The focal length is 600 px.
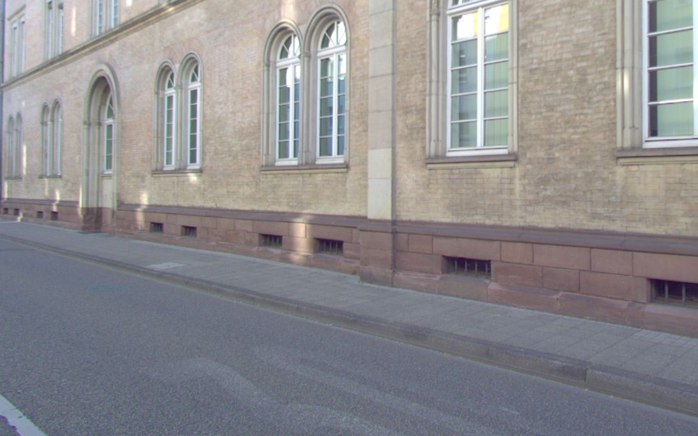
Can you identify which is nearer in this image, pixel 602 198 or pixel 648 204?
pixel 648 204

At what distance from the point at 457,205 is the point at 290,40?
5.95m

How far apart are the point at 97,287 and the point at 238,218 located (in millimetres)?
3291

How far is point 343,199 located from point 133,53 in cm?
1022

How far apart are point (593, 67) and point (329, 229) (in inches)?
215

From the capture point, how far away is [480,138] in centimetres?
850

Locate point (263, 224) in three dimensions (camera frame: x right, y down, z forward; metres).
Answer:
(-1.62, 0.11, 12.10)

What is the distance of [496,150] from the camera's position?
7.60 m

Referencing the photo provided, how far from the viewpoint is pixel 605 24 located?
20.1 feet

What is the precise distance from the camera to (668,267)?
5.69 meters

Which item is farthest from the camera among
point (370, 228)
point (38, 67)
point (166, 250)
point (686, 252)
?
point (38, 67)

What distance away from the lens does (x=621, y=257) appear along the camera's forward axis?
607 cm

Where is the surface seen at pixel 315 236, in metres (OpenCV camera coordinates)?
(-0.55, 0.30, 10.79)

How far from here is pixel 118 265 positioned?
41.1 ft

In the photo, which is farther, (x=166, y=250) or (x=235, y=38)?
(x=166, y=250)

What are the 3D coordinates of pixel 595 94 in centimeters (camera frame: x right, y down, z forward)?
(272, -131, 631)

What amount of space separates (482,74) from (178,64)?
9.60 metres

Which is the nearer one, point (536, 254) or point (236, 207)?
point (536, 254)

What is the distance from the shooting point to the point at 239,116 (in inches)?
510

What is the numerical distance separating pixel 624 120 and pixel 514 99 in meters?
2.09

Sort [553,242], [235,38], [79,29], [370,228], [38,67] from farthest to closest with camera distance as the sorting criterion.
[38,67], [79,29], [235,38], [370,228], [553,242]

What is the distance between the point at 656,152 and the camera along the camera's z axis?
5743 millimetres

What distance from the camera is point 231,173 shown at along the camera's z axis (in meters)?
13.2
